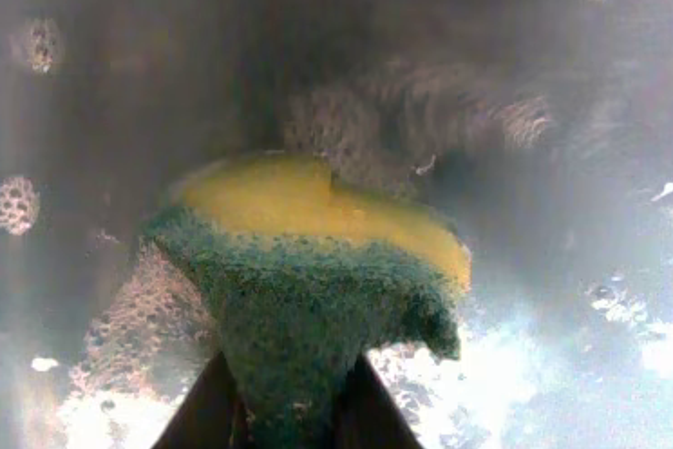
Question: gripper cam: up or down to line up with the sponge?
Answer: up

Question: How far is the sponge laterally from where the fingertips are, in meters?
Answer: right by 0.006m

